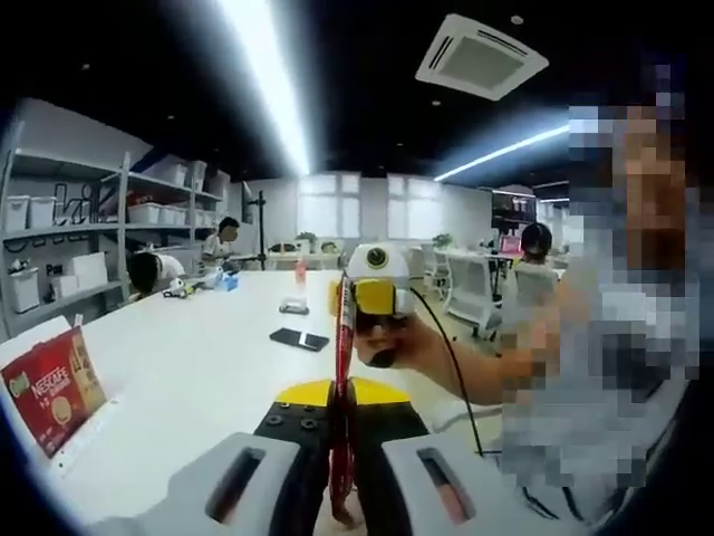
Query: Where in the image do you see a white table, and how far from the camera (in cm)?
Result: (201, 367), 44.3 cm
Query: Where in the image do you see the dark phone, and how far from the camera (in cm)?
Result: (295, 337), 65.4 cm
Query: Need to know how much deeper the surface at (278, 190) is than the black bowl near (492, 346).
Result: I can't find the black bowl in this picture.
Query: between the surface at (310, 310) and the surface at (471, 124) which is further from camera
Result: Farther: the surface at (471, 124)
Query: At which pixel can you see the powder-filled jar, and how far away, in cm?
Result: I don't see any powder-filled jar in this image.
